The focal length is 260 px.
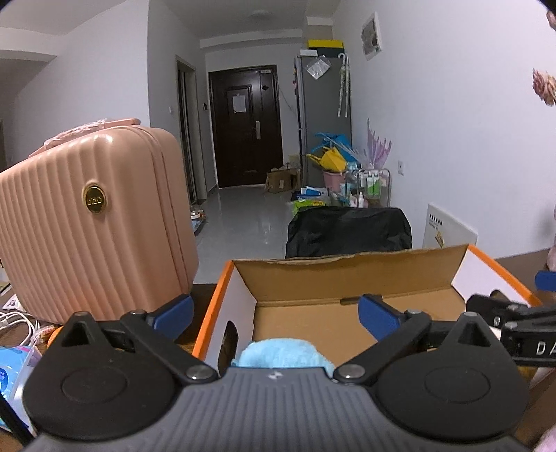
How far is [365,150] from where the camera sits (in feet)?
7.189

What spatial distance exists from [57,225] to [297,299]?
295mm

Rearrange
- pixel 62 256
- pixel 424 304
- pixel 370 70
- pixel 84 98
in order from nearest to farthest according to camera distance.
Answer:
pixel 62 256, pixel 424 304, pixel 370 70, pixel 84 98

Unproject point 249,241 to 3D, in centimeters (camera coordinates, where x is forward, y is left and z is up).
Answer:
(241.3, 25.3, -8.1)

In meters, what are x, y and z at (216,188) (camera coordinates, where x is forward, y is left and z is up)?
(4.480, 1.071, 0.778)

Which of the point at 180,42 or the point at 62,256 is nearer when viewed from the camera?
the point at 62,256

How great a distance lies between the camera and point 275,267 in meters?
0.306

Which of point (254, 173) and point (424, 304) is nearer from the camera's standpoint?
point (424, 304)

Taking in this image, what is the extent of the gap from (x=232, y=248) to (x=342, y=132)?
1.659 metres

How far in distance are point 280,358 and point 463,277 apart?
27.7 cm

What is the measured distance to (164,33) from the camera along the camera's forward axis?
2.088 meters

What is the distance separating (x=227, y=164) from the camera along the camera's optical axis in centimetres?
446.1

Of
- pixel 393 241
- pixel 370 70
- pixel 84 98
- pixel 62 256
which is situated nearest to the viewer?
pixel 62 256

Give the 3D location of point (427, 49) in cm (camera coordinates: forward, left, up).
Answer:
(89.7, -76.0, 92.1)

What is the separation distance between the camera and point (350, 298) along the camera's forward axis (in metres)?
0.321

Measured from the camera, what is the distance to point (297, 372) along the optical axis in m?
0.060

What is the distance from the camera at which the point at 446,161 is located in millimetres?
1009

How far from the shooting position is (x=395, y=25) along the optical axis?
111.4 cm

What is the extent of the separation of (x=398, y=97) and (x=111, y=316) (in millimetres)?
1779

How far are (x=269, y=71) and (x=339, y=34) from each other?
5.772ft

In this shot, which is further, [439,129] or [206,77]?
[206,77]

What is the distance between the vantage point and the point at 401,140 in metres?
1.453

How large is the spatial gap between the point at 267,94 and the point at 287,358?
14.830 ft
